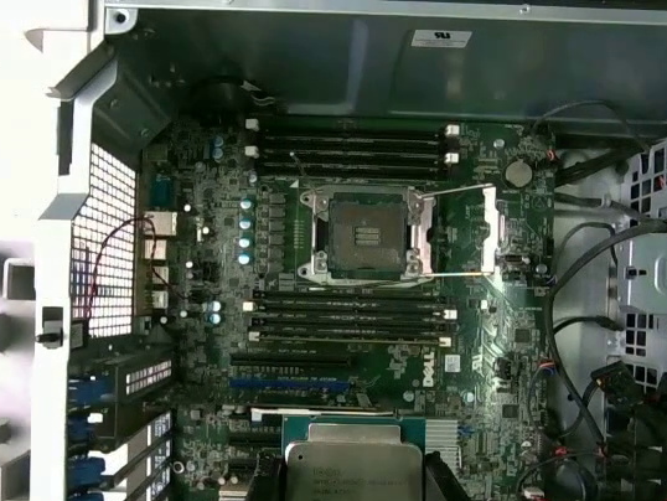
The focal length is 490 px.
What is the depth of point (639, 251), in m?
0.295
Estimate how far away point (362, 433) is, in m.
0.157
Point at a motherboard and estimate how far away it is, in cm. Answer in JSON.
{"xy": [351, 267], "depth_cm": 37.4}
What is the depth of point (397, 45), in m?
0.276
